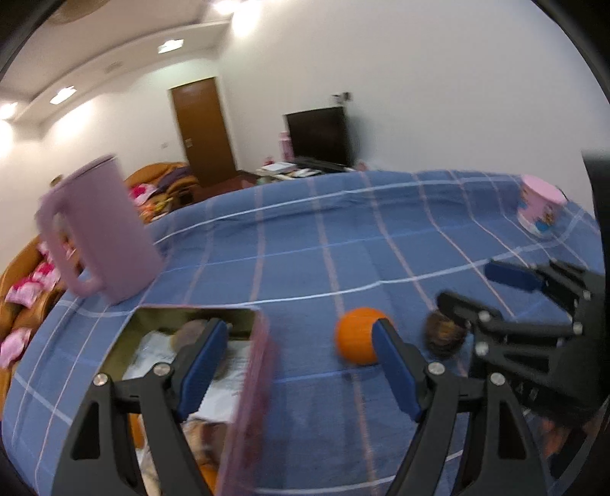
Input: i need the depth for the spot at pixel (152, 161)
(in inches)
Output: About 124.7 in.
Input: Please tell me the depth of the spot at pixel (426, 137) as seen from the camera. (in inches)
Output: About 39.7 in.
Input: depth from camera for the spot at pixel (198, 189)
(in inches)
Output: About 116.0 in.
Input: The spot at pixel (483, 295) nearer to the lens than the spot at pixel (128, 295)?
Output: Yes.
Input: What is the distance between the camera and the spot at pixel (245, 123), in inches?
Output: About 119.9 in.
